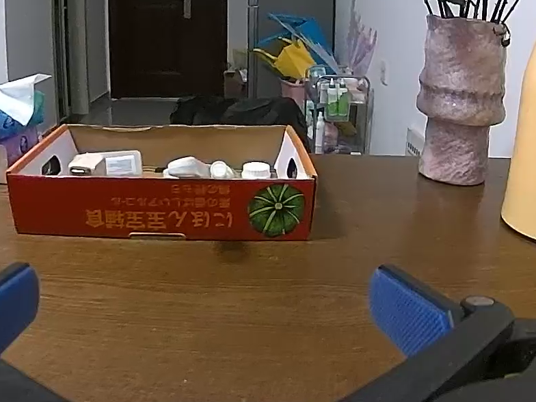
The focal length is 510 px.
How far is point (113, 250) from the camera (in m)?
0.503
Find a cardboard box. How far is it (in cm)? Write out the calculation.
Location: (50, 202)
Opposite edges: (7, 181), (316, 183)
Size in pixels = √((316 - 7)² + (183 - 181)²) = 309 px
True size ≈ 32.1 cm
Depth = focal length × true size / size in pixels = 510 × 32.1 / 309 = 53.0 cm
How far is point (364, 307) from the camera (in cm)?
40.2
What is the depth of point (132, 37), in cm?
492.4
